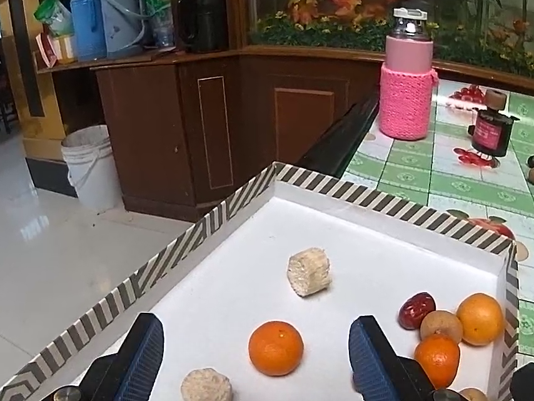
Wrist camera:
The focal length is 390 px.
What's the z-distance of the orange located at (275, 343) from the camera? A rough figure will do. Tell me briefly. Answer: The estimated depth of the orange located at (275, 343) from the camera is 0.20 m.
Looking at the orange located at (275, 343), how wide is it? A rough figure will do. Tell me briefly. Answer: The true width of the orange located at (275, 343) is 0.03 m.
